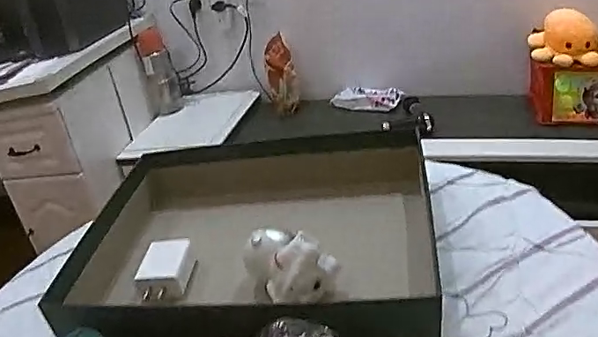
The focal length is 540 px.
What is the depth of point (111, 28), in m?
1.453
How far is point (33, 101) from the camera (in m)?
1.211
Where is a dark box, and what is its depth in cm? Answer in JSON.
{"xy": [242, 322], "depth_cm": 33.8}
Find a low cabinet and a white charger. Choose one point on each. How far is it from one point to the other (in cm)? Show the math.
Low cabinet: pixel (550, 151), depth ≈ 111.3 cm
White charger: pixel (165, 267), depth ≈ 43.3 cm
Offset across the image ≈ 75.9 cm
Depth offset = 111.3 - 43.3 = 68.0 cm
Total distance = √(offset across the image² + depth offset²) = √(75.9² + 68.0²) = 101.9 cm
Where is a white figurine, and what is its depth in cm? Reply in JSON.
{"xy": [291, 265], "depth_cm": 37.4}
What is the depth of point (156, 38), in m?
1.496
